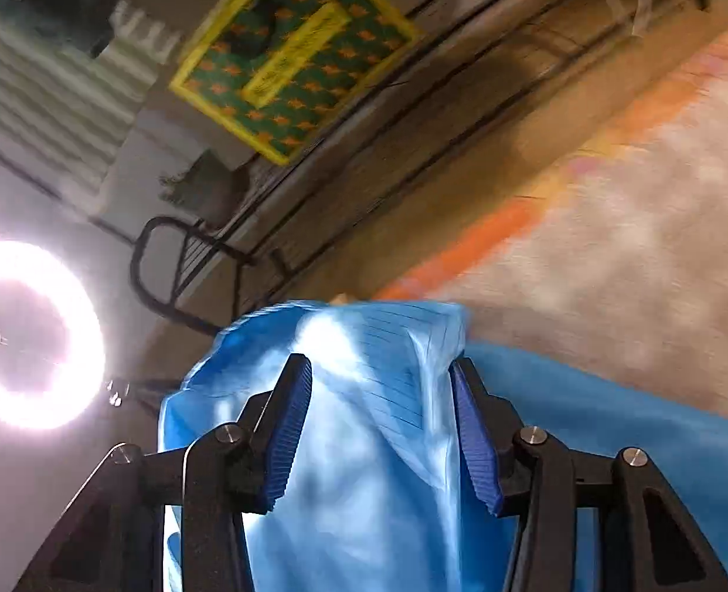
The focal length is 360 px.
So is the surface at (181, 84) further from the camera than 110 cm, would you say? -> no
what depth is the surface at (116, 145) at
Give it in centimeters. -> 60.9
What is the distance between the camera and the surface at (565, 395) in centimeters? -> 11.0
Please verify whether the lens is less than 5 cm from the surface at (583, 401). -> no
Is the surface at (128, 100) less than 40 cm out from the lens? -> no
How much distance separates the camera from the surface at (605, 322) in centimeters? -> 12.3
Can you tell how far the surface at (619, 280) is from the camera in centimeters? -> 12.5
